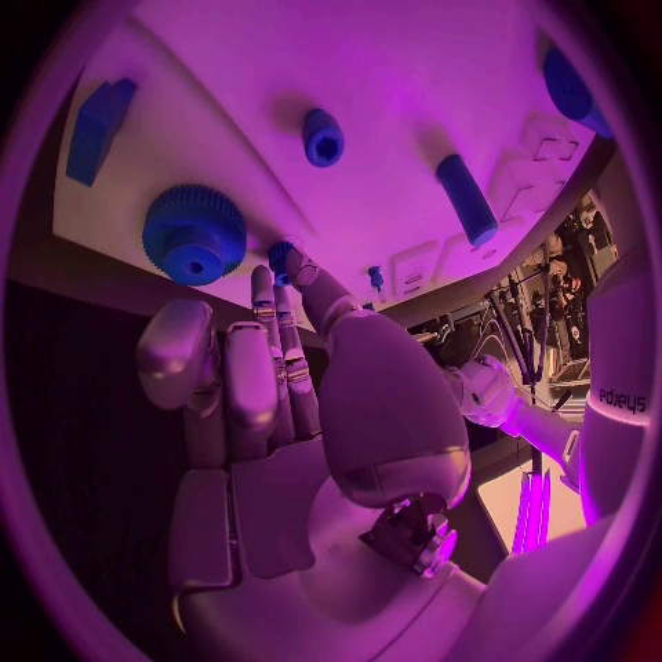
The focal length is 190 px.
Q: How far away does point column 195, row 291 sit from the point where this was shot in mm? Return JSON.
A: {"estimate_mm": 142}
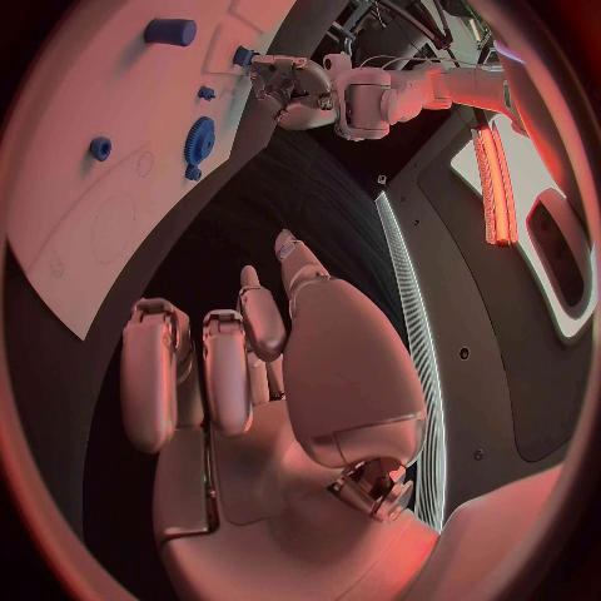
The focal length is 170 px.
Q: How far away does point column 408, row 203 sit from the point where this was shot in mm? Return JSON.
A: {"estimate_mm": 2008}
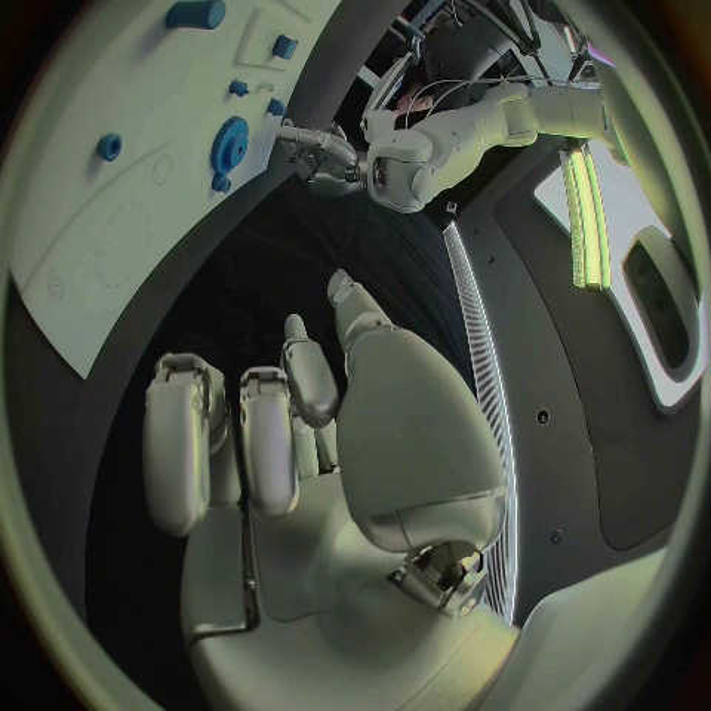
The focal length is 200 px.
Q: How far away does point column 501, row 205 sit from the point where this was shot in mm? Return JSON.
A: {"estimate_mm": 1842}
